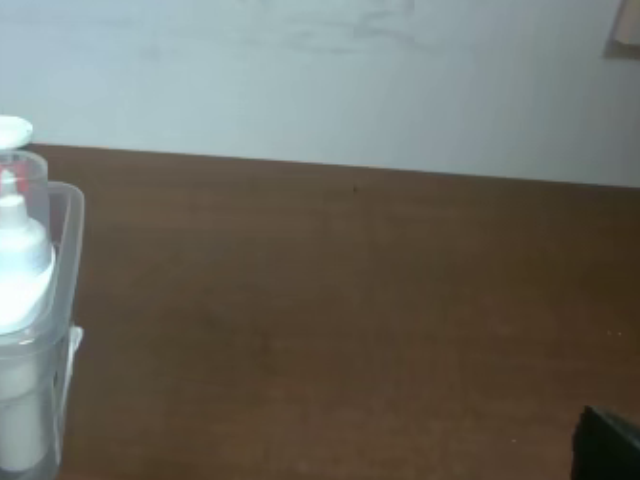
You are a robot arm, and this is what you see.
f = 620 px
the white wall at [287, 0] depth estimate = 54.7 cm
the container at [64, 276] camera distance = 24.4 cm
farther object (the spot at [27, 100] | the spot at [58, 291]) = The spot at [27, 100]
